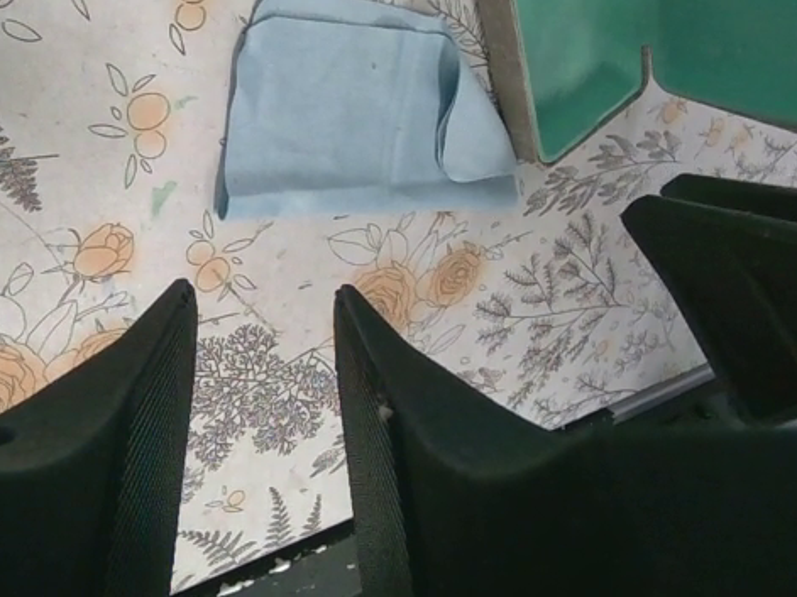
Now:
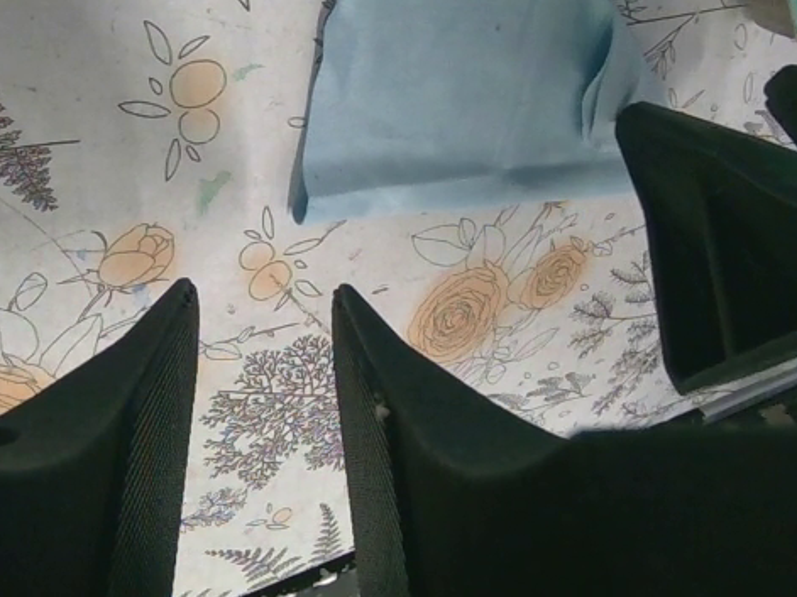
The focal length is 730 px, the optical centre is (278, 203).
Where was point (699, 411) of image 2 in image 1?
[608, 410]
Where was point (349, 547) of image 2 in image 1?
[300, 534]
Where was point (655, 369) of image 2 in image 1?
[560, 368]
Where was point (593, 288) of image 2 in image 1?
[490, 288]
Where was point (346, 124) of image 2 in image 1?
[265, 143]
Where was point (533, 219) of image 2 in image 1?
[429, 225]
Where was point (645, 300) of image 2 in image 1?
[540, 301]
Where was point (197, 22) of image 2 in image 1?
[145, 64]
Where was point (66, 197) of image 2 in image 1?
[49, 200]
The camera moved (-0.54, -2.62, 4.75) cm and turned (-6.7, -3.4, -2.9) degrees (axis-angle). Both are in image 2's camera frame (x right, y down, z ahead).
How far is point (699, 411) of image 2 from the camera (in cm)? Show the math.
In image 1: (608, 410)
Lens distortion: small
Without the rotation = (608, 410) rotated by (6.7, 3.4, 2.9) degrees = (643, 342)
Disparity in y = 342 − 411 = -69 px
Pixels from centre = 342 − 203 = 139 px
Depth = (focal length × move down − pixels from centre × move ahead) ÷ disparity = (730 × (-2.62) − 139 × 4.75) ÷ (-69) = (-1912.6 − 660.25) ÷ (-69) = -2572.85 ÷ (-69) = 37.3 cm
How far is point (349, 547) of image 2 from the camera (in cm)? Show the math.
In image 1: (300, 534)
Lens distortion: small
Without the rotation = (300, 534) rotated by (6.7, 3.4, 2.9) degrees = (328, 438)
Disparity in y = 438 − 547 = -109 px
Pixels from centre = 438 − 203 = 235 px
Depth = (focal length × move down − pixels from centre × move ahead) ÷ disparity = (730 × (-2.62) − 235 × 4.75) ÷ (-109) = (-1912.6 − 1116.25) ÷ (-109) = -3028.85 ÷ (-109) = 27.8 cm
